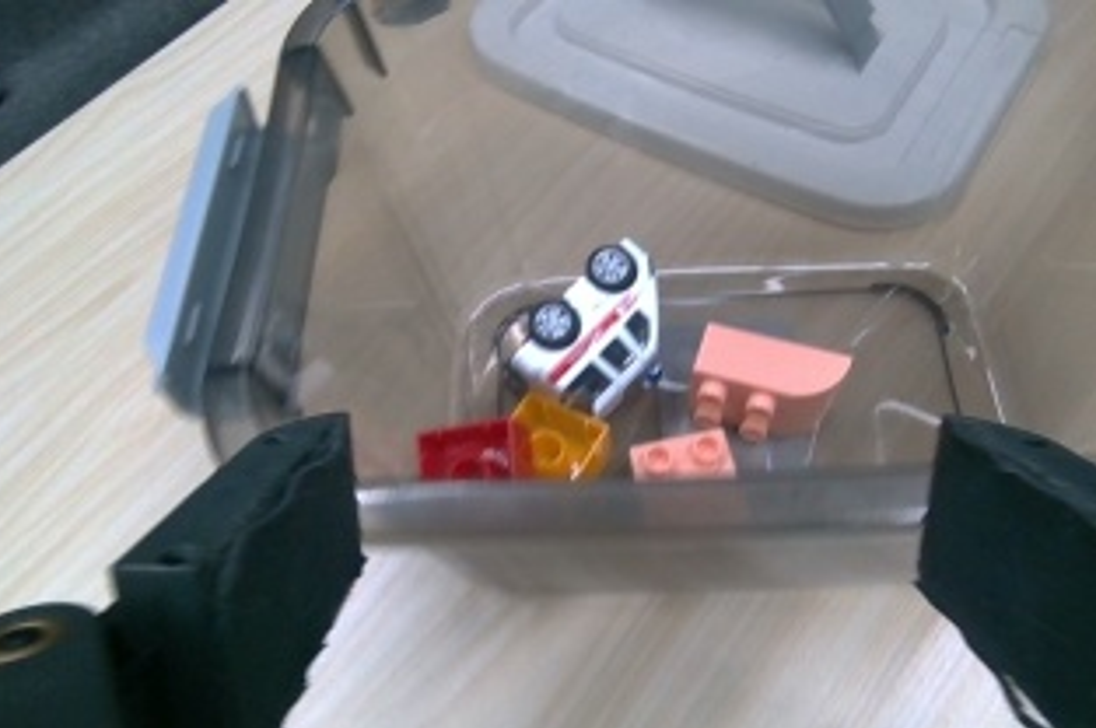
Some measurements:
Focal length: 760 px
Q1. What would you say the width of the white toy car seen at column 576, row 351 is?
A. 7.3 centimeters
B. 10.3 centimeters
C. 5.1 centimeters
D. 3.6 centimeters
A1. D.

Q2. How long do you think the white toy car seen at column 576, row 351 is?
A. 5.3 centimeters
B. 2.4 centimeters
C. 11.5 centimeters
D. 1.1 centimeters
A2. A.

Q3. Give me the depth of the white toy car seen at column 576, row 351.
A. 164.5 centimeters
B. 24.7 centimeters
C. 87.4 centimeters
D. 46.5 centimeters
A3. B.

